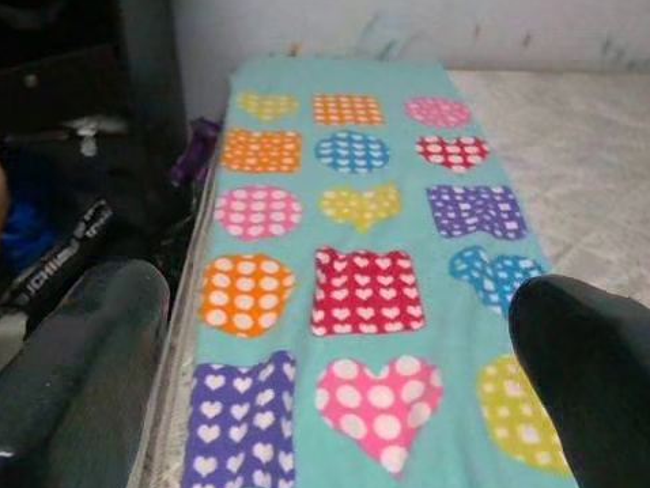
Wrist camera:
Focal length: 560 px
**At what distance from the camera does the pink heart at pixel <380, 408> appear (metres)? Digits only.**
0.540

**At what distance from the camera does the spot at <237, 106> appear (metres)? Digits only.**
1.061

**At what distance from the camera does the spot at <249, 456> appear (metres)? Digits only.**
0.480

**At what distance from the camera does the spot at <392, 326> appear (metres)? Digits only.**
0.628

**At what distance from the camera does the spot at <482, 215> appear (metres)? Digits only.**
0.817

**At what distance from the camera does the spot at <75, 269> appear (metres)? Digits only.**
1.080

